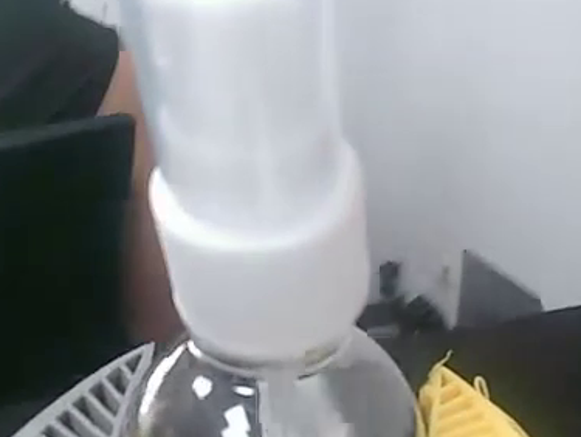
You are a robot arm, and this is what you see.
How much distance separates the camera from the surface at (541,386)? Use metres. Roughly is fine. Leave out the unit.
0.46

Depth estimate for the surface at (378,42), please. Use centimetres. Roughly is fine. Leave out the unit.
183

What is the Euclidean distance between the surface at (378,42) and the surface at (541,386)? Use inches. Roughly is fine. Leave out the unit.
58

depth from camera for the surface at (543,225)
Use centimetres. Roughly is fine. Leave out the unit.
137

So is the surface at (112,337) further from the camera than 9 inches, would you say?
Yes.

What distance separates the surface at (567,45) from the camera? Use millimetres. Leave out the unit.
1253

